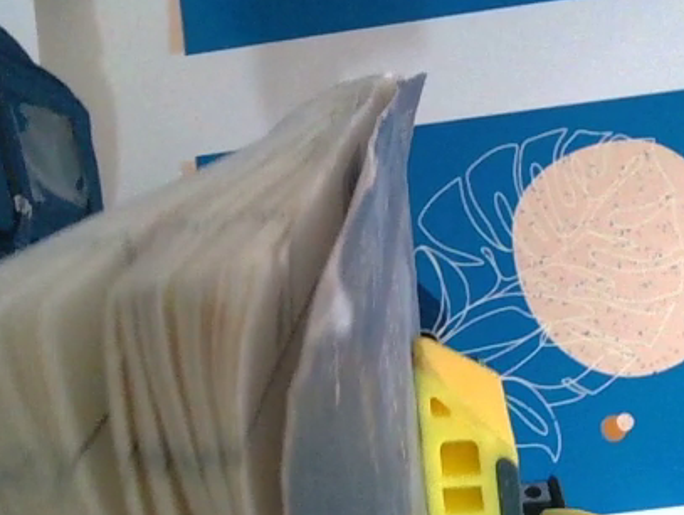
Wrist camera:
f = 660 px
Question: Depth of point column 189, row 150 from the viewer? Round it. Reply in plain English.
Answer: The estimated depth of point column 189, row 150 from the camera is 72 cm.

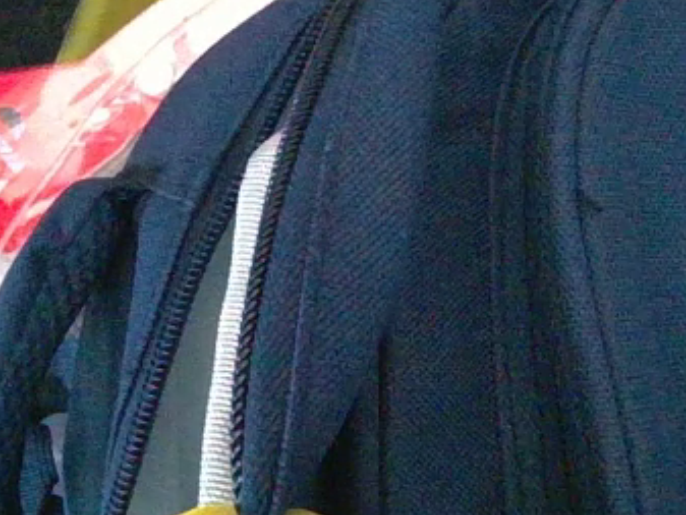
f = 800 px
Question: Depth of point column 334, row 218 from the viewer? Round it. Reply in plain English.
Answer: The estimated depth of point column 334, row 218 from the camera is 10 cm.

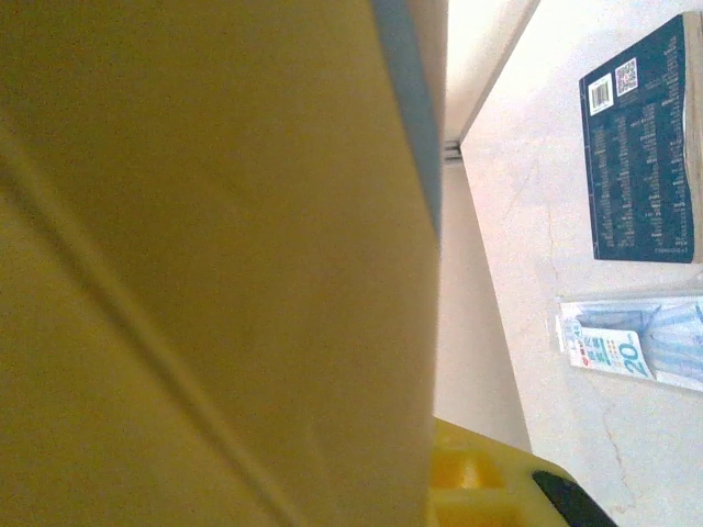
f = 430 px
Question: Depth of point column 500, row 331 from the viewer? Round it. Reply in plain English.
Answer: The estimated depth of point column 500, row 331 from the camera is 71 cm.

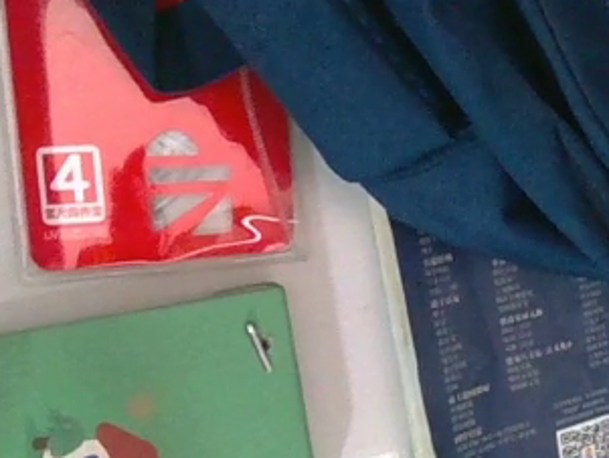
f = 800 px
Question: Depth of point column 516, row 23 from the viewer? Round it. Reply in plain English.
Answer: The estimated depth of point column 516, row 23 from the camera is 20 cm.

